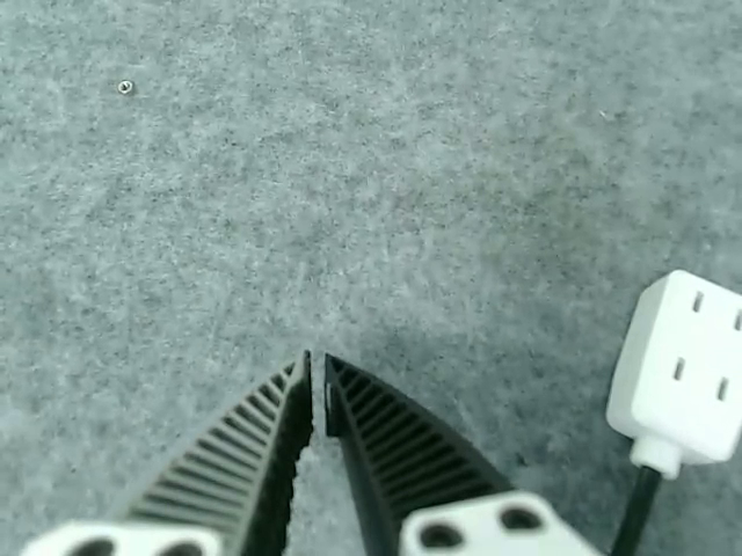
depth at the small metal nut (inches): 7.6
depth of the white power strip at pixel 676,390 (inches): 5.5
